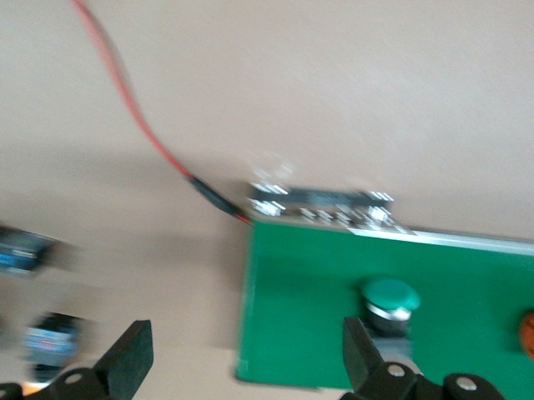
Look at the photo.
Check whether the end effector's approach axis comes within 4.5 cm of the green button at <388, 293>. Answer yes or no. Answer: No
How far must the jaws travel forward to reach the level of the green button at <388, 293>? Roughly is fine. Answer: 0.10 m
